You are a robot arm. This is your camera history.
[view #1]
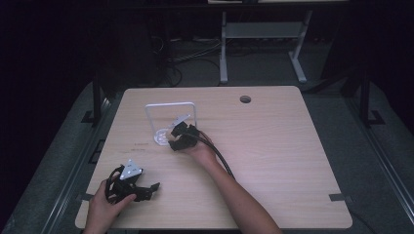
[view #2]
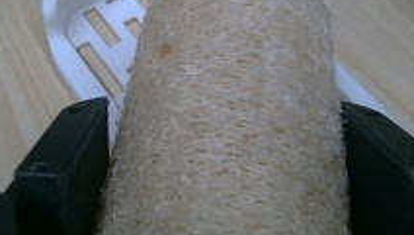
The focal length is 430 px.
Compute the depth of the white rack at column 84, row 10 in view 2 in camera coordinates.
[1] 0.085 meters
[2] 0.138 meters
2
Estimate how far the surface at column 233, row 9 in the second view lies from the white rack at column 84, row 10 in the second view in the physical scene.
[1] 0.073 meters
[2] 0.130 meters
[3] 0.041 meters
1
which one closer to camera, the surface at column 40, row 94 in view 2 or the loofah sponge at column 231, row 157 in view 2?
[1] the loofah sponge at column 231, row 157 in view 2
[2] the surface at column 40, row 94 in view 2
1
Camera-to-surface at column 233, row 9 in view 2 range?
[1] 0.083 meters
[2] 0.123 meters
1
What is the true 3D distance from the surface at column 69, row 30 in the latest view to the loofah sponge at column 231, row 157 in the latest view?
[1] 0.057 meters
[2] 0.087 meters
2
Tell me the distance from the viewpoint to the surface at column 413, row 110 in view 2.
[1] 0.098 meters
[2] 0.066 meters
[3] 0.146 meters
3
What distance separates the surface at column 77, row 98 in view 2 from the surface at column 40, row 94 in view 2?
0.011 meters
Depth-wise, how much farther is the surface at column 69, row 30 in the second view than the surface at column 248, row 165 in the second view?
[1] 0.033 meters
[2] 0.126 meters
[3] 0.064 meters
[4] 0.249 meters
3
